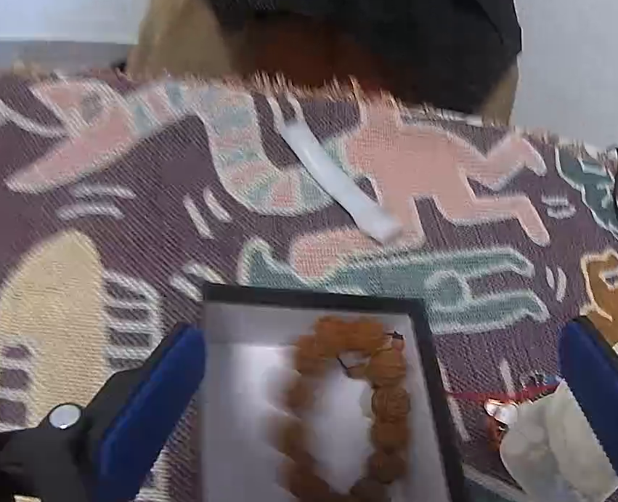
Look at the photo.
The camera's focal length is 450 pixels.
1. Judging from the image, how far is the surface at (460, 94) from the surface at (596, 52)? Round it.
Approximately 77 cm
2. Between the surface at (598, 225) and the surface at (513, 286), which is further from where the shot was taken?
The surface at (598, 225)
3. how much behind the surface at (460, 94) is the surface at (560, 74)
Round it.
Approximately 54 cm
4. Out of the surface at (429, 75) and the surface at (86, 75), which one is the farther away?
The surface at (429, 75)
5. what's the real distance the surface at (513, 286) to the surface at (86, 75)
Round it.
Approximately 37 cm
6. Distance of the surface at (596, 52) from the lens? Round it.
Approximately 92 cm
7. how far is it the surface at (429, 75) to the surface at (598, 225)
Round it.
Approximately 28 cm
